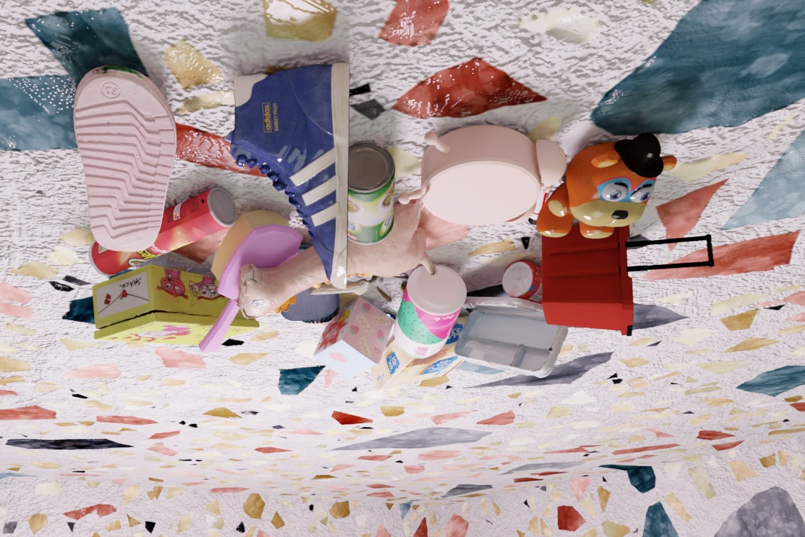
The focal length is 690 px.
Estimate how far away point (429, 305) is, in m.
1.024
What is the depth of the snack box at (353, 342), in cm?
114.2
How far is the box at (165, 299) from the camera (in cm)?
99.9
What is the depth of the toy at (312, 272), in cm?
90.5
